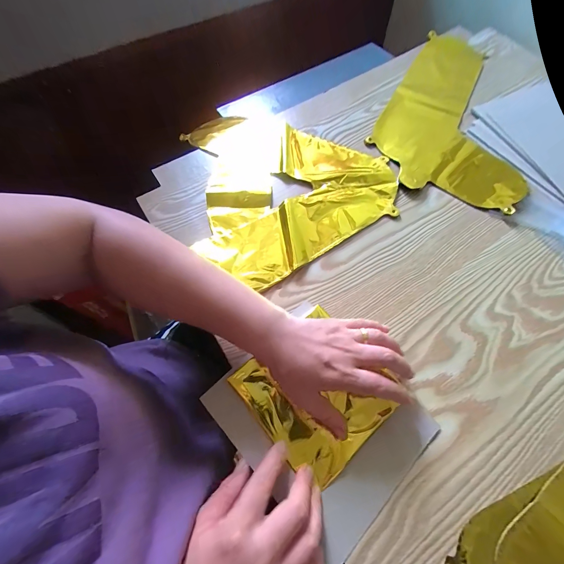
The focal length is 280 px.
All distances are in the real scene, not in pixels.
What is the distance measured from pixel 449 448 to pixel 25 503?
334mm

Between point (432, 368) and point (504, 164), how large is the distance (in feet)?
1.203

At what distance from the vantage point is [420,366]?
1.033 ft

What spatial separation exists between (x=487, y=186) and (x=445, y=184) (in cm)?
6.1

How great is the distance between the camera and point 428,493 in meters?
0.264

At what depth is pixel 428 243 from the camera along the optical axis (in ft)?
1.271

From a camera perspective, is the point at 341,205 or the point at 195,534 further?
the point at 341,205

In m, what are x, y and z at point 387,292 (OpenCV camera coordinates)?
(0.135, 0.014, 0.355)

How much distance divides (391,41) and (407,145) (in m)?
0.846

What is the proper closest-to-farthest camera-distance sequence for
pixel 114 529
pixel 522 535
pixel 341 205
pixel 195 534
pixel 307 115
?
pixel 114 529 < pixel 195 534 < pixel 522 535 < pixel 341 205 < pixel 307 115

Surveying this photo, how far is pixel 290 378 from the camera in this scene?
262 mm

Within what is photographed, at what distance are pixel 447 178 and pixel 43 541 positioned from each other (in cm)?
56.4

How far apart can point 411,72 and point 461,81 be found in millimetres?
96

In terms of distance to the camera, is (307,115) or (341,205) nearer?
(341,205)

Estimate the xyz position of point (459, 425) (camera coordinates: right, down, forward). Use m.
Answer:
(0.184, 0.148, 0.289)

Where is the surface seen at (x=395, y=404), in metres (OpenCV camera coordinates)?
(0.119, 0.128, 0.292)

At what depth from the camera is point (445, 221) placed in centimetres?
40.5

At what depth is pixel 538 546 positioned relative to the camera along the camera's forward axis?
0.243 metres

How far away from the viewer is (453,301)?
350 millimetres

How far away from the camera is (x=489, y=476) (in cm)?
27.0

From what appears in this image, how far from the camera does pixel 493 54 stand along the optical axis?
0.590m

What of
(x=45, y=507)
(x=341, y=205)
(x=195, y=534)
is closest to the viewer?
(x=45, y=507)
